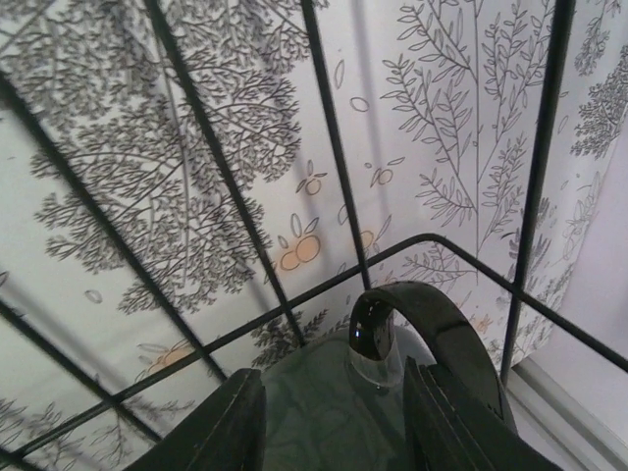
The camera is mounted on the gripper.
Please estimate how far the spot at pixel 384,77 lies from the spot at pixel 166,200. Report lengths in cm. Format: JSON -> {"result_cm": 7.3}
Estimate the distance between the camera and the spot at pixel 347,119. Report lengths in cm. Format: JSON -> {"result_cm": 12.9}
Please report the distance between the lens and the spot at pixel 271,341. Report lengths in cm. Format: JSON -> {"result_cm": 16.8}
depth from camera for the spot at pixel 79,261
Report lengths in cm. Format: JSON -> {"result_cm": 11.5}
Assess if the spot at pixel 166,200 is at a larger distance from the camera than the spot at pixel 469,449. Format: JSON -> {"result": true}
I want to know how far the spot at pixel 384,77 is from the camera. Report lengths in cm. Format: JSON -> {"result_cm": 12.7}
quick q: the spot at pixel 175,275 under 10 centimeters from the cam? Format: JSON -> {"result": false}
